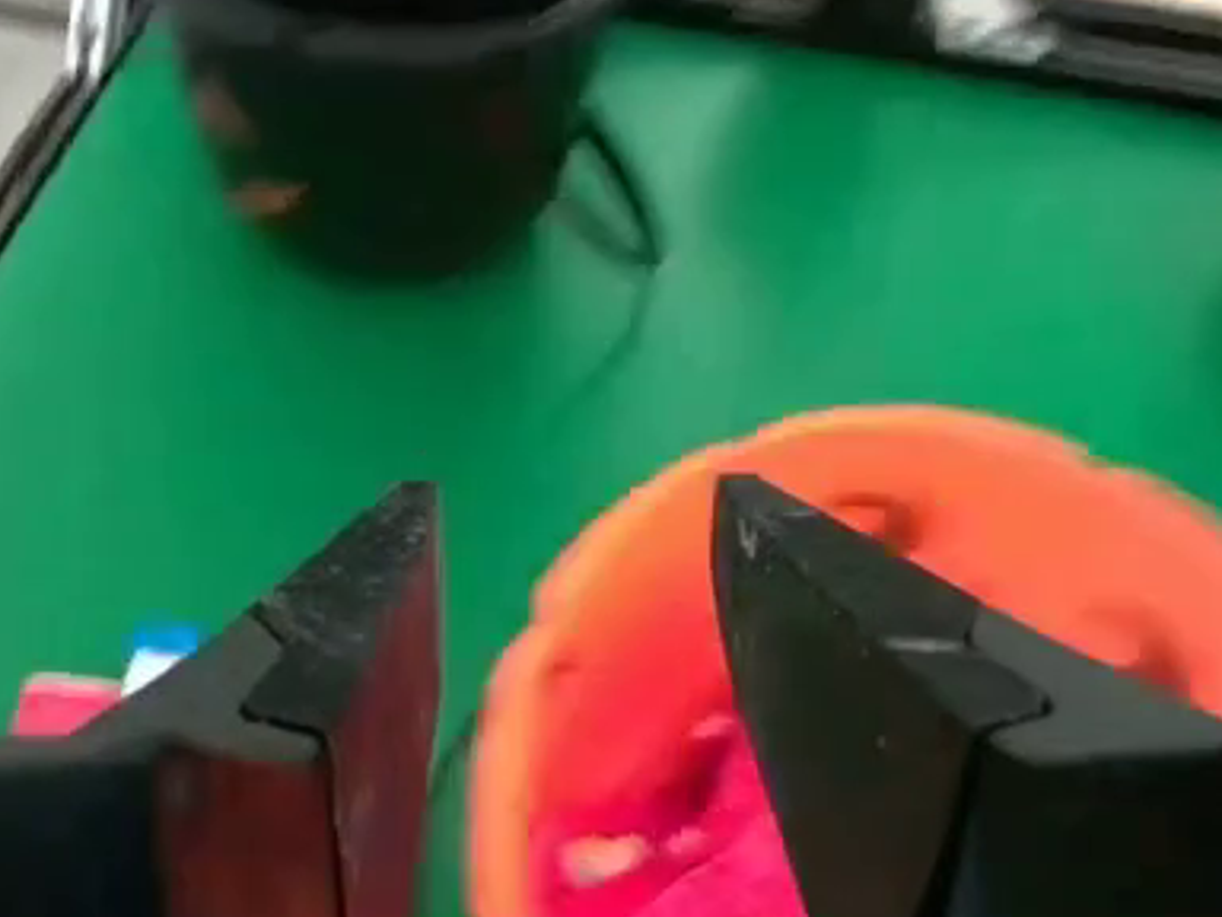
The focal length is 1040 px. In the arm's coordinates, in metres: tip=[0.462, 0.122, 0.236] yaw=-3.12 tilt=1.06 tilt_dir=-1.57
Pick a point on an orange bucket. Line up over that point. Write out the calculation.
Orange bucket: pixel (1061, 536)
Where the gripper would land: (515, 817)
Offset right in the picture ~ 0.128 m
Offset up in the picture ~ 0.065 m
Picture right, in the arm's axes = (cos(yaw), sin(yaw)) = (cos(-3.12), sin(-3.12)) = (-1.000, -0.022)
Picture up, in the arm's axes = (-sin(yaw), cos(yaw)) = (0.022, -1.000)
Move = offset right * picture right + offset up * picture up = 0.128 * (-1.000, -0.022) + 0.065 * (0.022, -1.000) = (-0.127, -0.068) m
New position = tip + move = (0.462, 0.122) + (-0.127, -0.068) = (0.335, 0.054) m
Length of the move = sqrt((-0.127)**2 + (-0.068)**2) = 0.144 m
Lined up before moving (within 0.02 m)? 0.144 >= 0.02, so no
